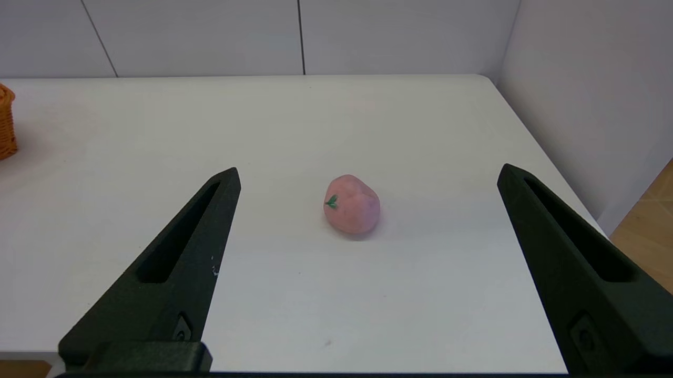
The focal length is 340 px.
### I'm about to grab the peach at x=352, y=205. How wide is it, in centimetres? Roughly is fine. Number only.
6

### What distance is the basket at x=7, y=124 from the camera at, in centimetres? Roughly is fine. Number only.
45

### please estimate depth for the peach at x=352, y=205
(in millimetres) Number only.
309

